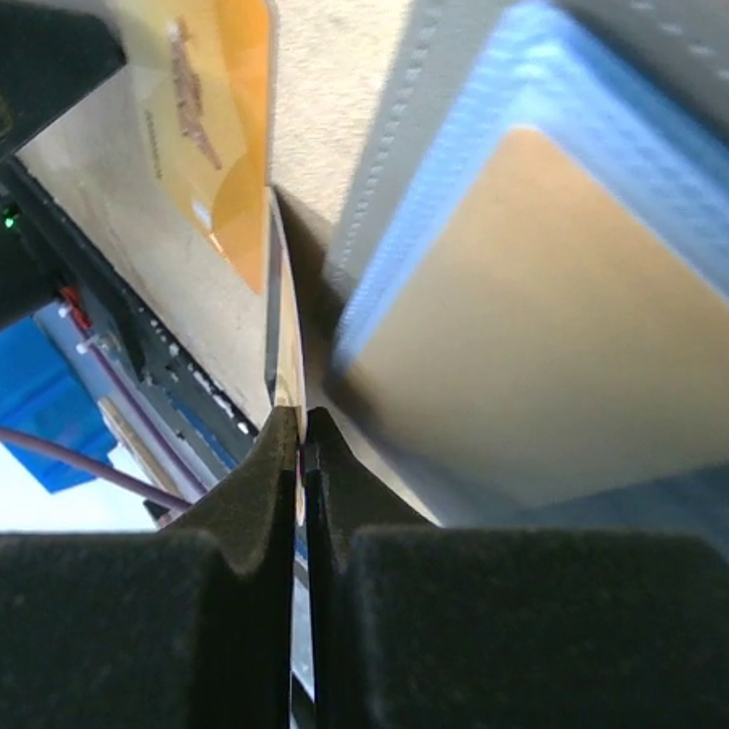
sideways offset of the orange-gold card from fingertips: left: 0.020 metres
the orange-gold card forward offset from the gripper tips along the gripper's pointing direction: 0.041 metres
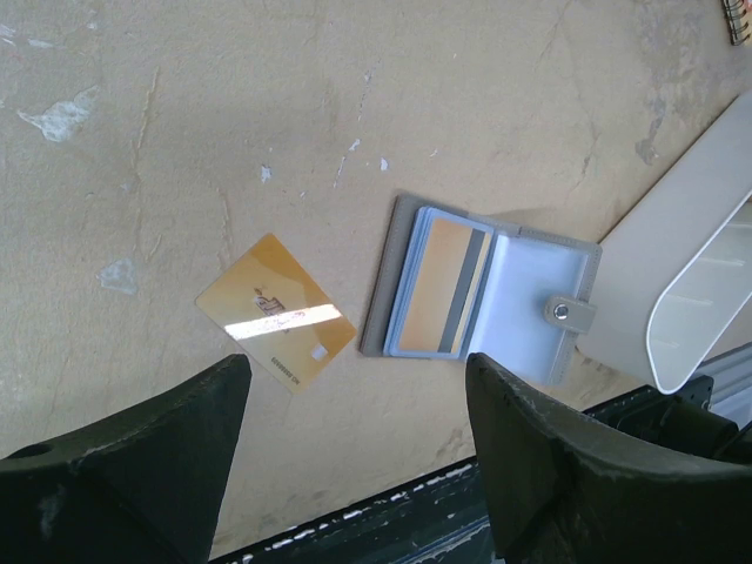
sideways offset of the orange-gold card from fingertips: left: 0.054 metres
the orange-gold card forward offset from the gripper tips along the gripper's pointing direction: 0.081 metres
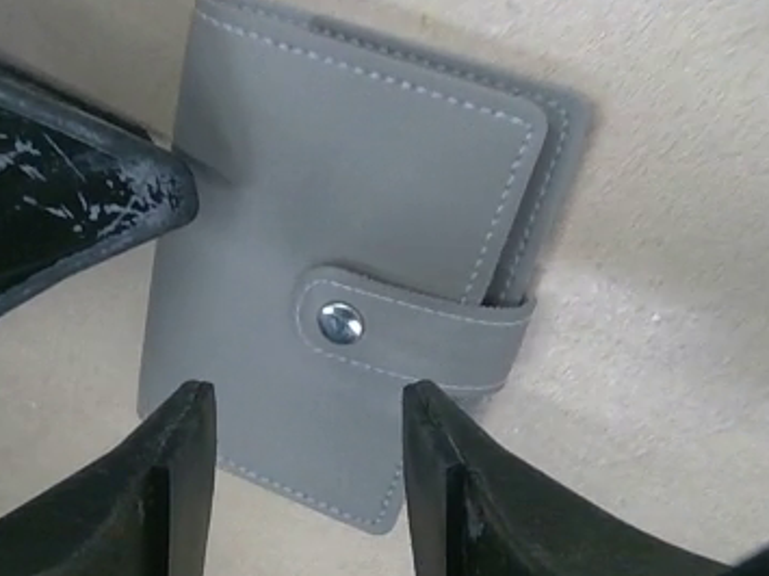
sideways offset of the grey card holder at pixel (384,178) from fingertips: right: 0.016 metres
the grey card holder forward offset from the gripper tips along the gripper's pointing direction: 0.051 metres
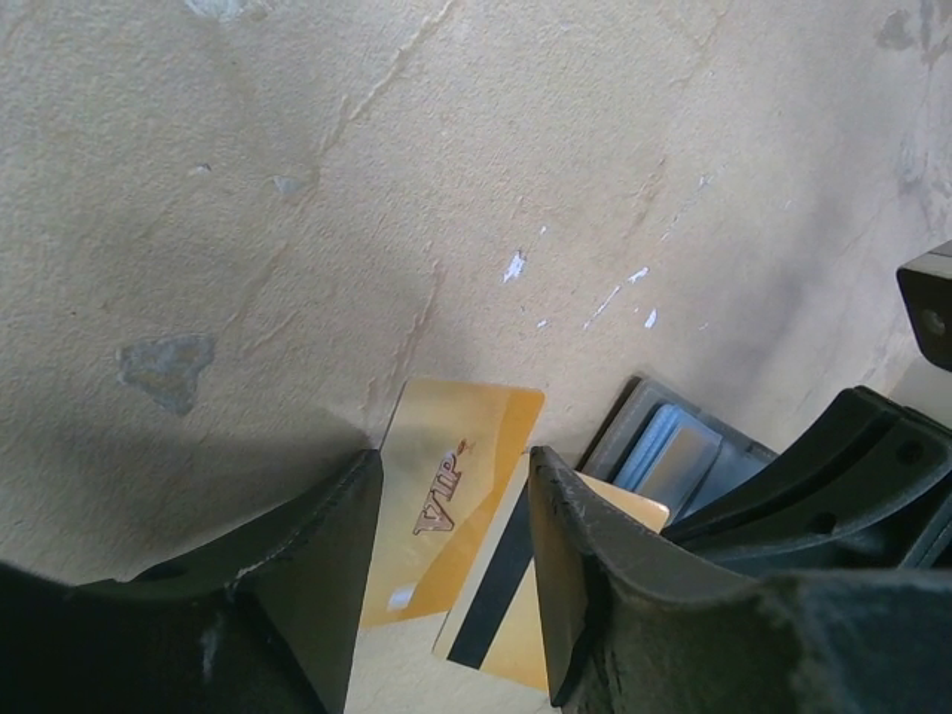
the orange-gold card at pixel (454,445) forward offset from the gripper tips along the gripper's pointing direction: 0.014 metres
